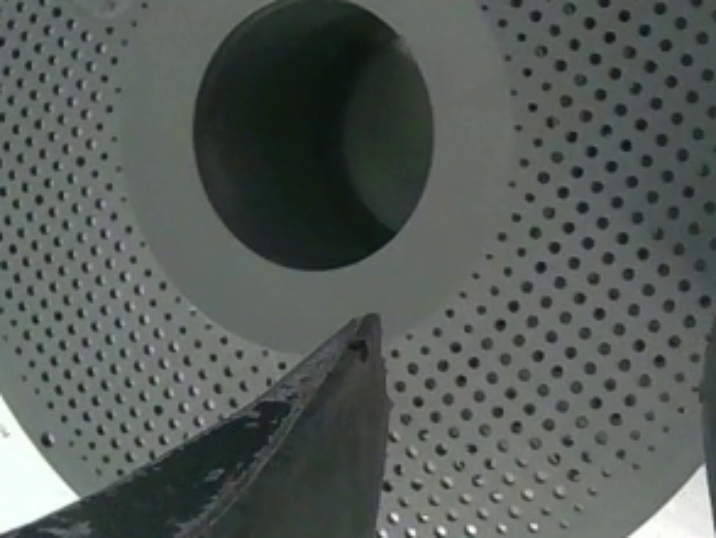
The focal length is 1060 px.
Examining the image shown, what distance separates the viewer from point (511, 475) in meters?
0.202

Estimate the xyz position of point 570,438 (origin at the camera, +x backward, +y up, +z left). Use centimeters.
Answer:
(-19.6, -3.2, -4.0)

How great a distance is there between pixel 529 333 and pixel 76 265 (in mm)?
105

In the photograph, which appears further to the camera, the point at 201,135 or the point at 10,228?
the point at 10,228

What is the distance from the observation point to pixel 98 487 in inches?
9.77

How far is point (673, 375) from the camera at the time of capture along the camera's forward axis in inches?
7.19

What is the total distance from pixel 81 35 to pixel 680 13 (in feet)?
0.426

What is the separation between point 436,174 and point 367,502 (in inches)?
3.35

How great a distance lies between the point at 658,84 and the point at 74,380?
0.144 meters

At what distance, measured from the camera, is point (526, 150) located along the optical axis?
192 millimetres

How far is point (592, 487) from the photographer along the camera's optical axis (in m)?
0.194

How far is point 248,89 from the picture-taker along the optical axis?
0.746ft

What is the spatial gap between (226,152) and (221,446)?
5.29 inches

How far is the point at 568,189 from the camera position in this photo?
0.189m

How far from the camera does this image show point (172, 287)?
9.18 inches

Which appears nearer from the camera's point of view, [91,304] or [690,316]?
[690,316]

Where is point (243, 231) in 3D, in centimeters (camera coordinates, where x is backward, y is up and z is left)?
(-22.7, 0.8, 2.3)

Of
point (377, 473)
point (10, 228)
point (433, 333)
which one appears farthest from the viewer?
point (10, 228)

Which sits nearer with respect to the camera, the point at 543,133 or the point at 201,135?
the point at 543,133

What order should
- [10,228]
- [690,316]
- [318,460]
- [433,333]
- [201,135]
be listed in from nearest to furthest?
[318,460] < [690,316] < [433,333] < [201,135] < [10,228]

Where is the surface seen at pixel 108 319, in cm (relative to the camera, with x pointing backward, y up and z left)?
(-24.2, -1.0, 5.2)

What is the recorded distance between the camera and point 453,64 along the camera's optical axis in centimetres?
19.8

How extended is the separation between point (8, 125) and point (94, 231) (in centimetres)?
3.2
